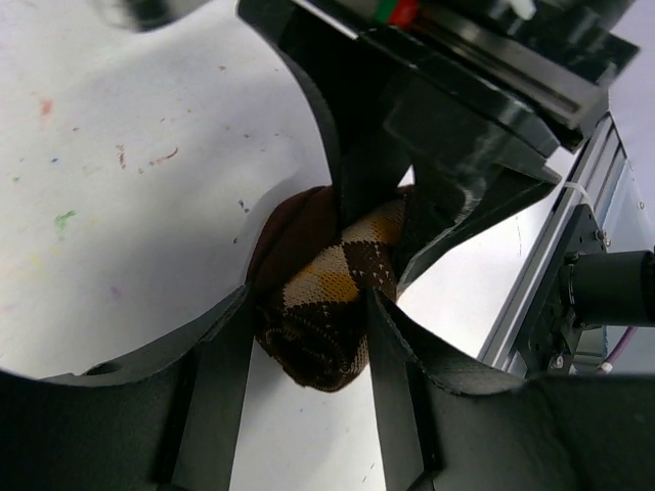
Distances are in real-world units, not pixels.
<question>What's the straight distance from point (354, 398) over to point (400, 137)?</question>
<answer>roughly 6 in</answer>
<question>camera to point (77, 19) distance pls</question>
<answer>roughly 6 in</answer>
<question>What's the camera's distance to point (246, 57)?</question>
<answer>roughly 7 in</answer>
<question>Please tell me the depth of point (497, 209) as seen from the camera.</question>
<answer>roughly 6 in</answer>
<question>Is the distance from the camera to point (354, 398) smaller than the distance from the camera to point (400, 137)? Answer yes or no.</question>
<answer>no</answer>
